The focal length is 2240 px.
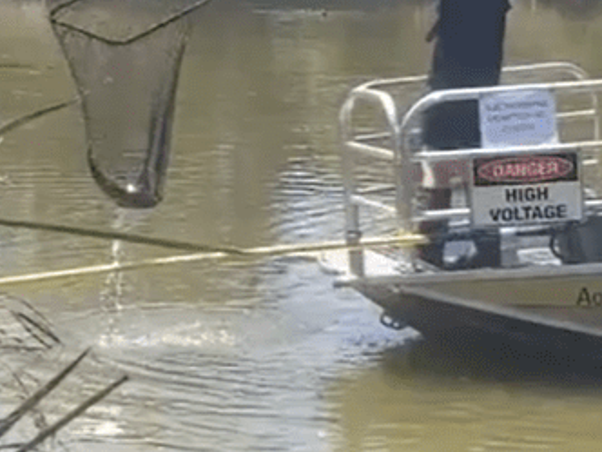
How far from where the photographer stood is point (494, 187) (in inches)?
385

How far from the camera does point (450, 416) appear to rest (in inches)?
376

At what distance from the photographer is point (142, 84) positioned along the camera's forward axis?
7.18 metres

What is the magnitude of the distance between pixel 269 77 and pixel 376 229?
1413cm

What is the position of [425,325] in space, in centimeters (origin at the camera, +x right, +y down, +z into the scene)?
(57, 46, 1021)

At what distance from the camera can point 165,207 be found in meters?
15.2

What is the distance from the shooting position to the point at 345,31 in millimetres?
35062

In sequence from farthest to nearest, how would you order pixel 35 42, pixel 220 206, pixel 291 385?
pixel 35 42
pixel 220 206
pixel 291 385

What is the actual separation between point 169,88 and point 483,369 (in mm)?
3592

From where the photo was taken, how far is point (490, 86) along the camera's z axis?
1040cm

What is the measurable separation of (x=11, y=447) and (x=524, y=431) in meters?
5.90

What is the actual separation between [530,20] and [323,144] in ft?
65.6

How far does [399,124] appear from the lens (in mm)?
9815

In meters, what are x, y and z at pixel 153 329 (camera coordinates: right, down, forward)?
(-0.73, 0.51, 11.15)

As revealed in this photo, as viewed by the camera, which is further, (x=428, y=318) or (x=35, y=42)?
(x=35, y=42)

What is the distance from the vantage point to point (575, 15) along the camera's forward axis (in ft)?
132

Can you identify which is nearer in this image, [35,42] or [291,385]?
[291,385]

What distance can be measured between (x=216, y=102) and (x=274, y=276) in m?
10.3

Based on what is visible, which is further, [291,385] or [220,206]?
[220,206]

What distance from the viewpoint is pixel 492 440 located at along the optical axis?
917cm

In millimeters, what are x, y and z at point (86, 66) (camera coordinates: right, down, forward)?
(-692, -514, 7230)

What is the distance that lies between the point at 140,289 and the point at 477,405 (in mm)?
2972

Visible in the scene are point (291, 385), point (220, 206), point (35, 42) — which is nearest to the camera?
point (291, 385)
